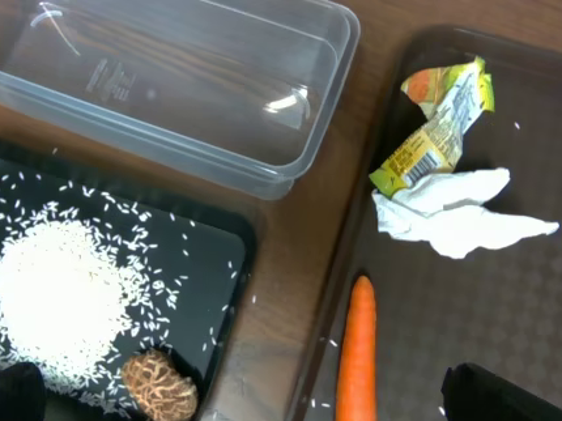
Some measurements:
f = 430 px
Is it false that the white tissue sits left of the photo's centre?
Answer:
Yes
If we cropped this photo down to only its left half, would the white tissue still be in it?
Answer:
No
